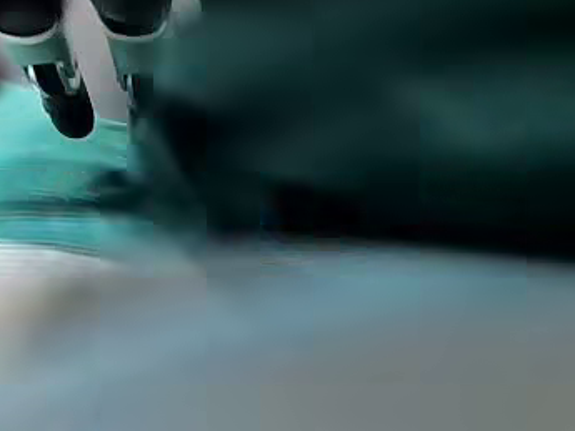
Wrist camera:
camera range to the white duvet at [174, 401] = 12.8 cm
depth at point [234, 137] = 11.0 cm
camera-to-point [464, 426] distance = 12.5 cm
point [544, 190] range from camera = 12.3 cm
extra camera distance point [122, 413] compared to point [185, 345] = 2.1 cm
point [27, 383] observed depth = 13.4 cm
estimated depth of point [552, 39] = 13.7 cm
